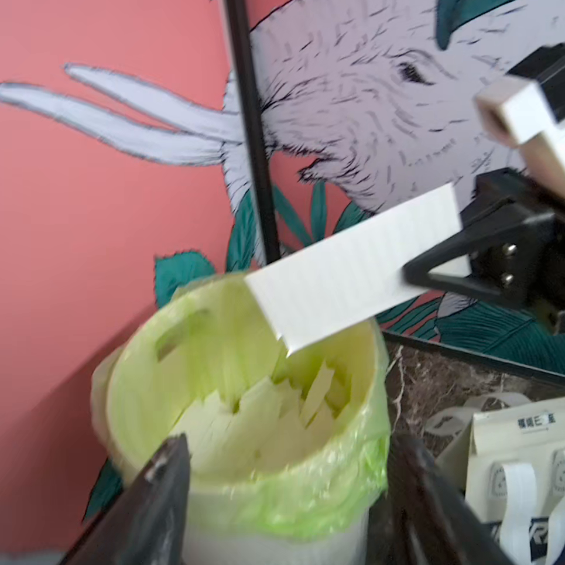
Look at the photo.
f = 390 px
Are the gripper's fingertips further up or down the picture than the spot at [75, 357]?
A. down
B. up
A.
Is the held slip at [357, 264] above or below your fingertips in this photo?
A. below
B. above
B.
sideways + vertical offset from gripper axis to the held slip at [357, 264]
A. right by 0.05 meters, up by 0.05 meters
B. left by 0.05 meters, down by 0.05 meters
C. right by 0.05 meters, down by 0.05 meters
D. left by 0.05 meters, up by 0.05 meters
C.
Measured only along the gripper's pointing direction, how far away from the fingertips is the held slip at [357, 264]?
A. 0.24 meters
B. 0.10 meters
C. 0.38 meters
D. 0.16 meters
D.
